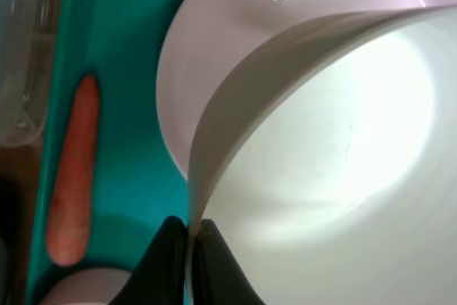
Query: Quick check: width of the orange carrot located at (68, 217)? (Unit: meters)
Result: The orange carrot located at (68, 217): about 0.022 m.
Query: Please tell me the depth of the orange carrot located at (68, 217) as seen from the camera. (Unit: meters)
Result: The orange carrot located at (68, 217) sits about 0.235 m away.
